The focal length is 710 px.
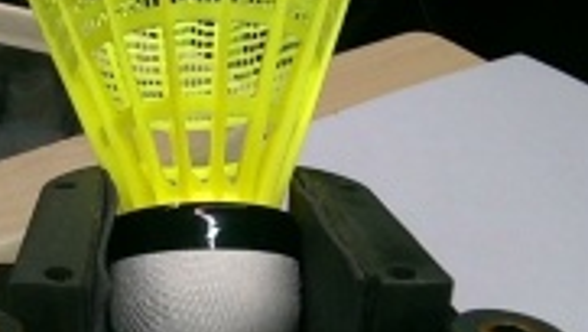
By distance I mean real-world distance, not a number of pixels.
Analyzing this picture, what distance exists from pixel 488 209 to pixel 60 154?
281 millimetres

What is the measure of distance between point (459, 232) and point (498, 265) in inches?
1.18

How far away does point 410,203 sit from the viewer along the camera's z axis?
0.456 meters

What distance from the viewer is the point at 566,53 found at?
126.4cm

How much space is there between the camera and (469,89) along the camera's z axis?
1.884 ft

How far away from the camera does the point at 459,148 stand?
510 mm

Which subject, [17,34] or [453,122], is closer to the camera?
[17,34]

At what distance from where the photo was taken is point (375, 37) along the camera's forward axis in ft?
5.279

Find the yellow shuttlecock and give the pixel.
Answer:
[196,83]

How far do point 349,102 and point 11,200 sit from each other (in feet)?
0.895

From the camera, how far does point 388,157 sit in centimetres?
49.1

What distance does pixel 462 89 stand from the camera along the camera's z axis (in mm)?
573

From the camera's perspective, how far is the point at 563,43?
127.0cm

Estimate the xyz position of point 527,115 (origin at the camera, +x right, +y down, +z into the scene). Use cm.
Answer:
(16.3, -3.5, 55.2)

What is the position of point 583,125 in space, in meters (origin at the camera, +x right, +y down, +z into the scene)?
(0.199, -0.027, 0.550)

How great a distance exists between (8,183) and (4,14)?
0.931ft
